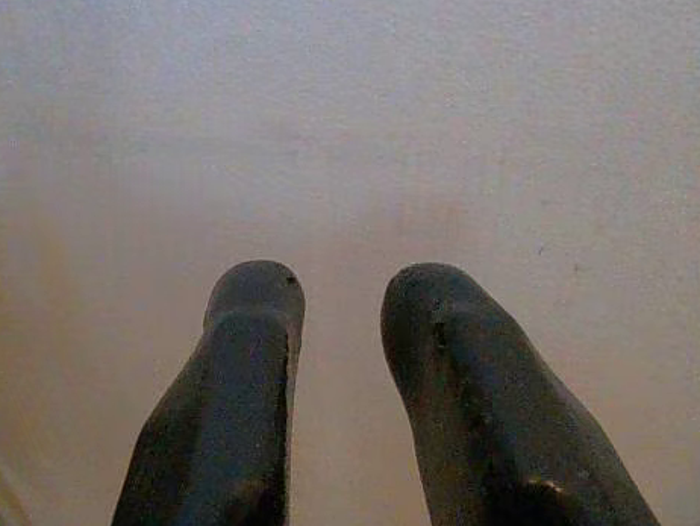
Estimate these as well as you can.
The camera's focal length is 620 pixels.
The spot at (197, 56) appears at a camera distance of 27 centimeters.
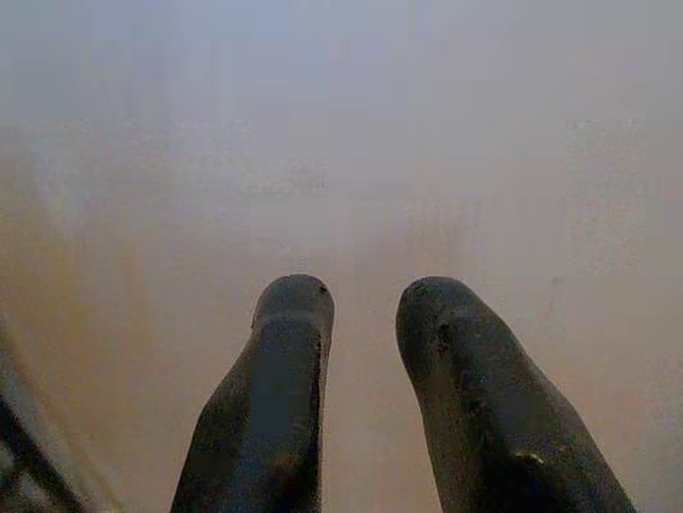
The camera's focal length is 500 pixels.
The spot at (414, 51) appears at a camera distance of 23 centimeters.
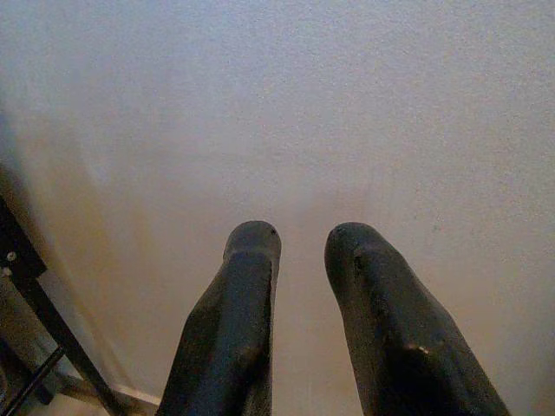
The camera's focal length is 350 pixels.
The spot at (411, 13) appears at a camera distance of 22 centimeters.
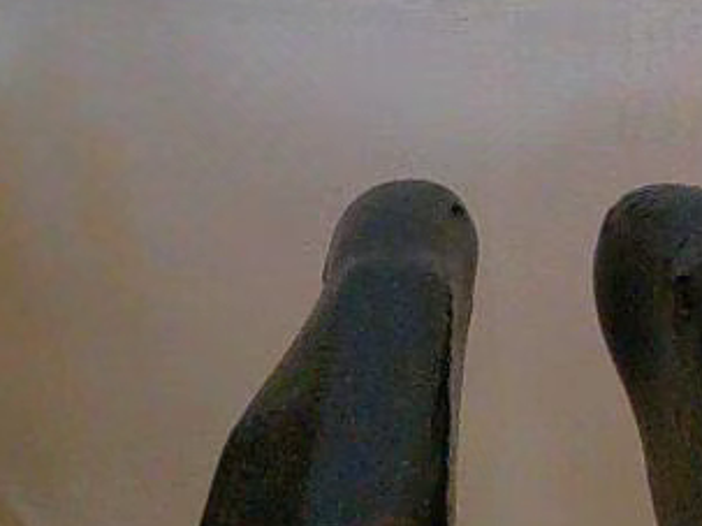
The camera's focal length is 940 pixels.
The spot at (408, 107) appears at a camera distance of 33 centimeters.
